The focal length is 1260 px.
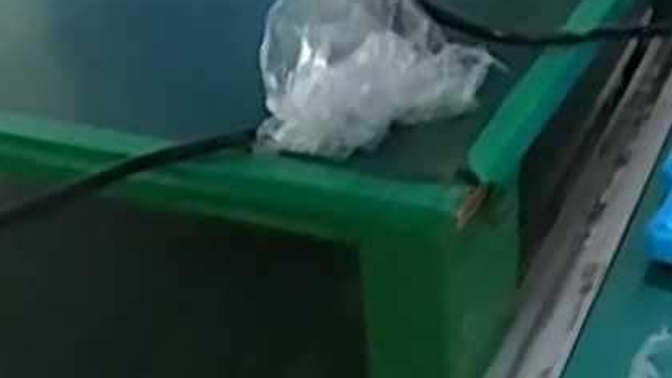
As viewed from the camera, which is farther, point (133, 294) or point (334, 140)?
point (133, 294)

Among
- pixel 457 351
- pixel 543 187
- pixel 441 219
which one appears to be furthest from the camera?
pixel 543 187

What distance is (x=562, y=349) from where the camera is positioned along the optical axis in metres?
0.631

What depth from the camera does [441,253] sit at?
54.2 cm

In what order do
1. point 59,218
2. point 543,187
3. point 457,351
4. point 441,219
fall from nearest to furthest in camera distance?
point 441,219, point 457,351, point 59,218, point 543,187

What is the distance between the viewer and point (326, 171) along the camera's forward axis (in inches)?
21.40

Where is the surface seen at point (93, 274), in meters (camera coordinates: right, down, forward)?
(-0.141, 0.050, 0.729)

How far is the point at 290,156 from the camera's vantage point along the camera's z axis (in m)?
0.562

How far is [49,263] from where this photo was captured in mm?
739

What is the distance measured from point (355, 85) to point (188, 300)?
21.1 centimetres

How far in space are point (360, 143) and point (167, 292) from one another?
0.195 m

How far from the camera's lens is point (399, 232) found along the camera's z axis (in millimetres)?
537

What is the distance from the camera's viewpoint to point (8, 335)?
2.572 ft

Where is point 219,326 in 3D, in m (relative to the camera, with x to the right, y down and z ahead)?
(-0.066, 0.078, 0.713)

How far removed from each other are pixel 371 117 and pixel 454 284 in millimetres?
83

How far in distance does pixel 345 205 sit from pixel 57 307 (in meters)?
0.284

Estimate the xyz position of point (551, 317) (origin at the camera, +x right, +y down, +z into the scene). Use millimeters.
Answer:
(117, 69, 681)

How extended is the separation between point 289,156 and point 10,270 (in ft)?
0.872

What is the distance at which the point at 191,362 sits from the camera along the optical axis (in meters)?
0.742

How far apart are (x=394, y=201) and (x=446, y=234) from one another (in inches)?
1.02

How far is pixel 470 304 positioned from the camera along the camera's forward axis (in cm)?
57.1

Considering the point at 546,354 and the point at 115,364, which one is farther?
the point at 115,364

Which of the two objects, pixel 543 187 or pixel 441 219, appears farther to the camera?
pixel 543 187
